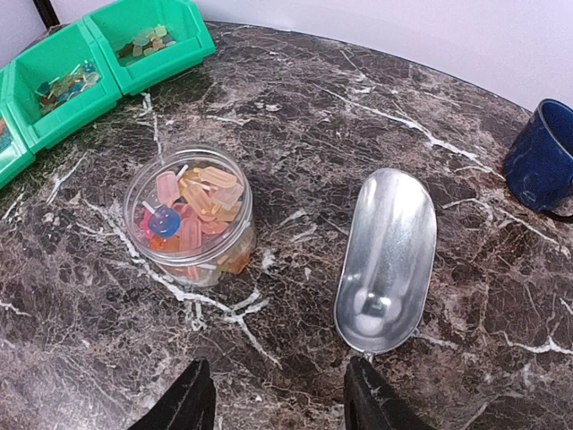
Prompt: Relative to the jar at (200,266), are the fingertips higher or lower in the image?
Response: lower

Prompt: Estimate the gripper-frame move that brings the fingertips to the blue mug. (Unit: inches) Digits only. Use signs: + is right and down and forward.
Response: [9.3, -1.5, 5.7]

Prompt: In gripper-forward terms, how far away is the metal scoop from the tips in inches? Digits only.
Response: 3.0

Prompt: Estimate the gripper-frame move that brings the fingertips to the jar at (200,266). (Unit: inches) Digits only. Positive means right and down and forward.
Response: [-1.9, 0.8, 3.5]

